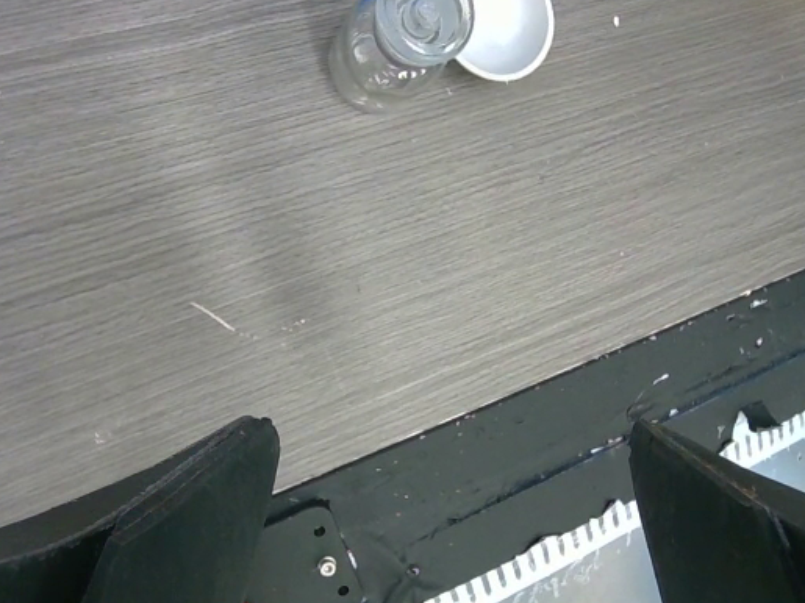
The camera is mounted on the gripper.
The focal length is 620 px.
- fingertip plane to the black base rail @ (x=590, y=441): 12.8 cm.
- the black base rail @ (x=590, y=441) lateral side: Right.
